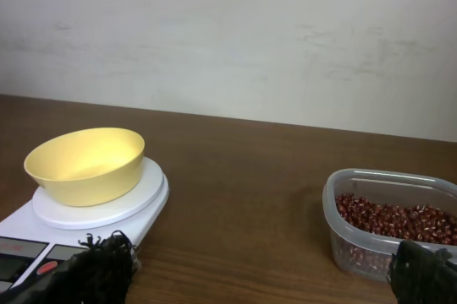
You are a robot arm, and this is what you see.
<question>In a per-half count of items, which half's total, left or right, does the white scale near [41, 232] not add to?</question>
<answer>right</answer>
<question>If the pale yellow bowl near [84, 165] were slid straight up to the top edge of the photo, would it still be in the left half?</question>
<answer>yes</answer>
